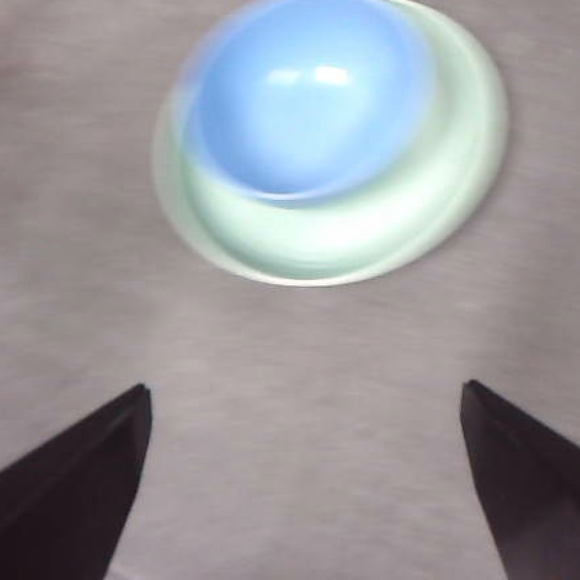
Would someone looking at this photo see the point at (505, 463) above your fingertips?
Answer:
No.
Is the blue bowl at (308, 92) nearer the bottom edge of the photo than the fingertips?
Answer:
No.
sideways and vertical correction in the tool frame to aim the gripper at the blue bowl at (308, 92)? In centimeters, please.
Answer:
Right 0.2 centimeters and up 3.0 centimeters.
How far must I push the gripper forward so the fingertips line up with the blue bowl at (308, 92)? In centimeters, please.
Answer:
31.0 centimeters.
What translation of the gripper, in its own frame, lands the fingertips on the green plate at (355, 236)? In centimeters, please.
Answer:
Right 3.0 centimeters, down 4.6 centimeters and forward 23.5 centimeters.
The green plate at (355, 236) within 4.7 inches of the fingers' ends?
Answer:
No.
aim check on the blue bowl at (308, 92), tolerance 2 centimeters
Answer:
No.
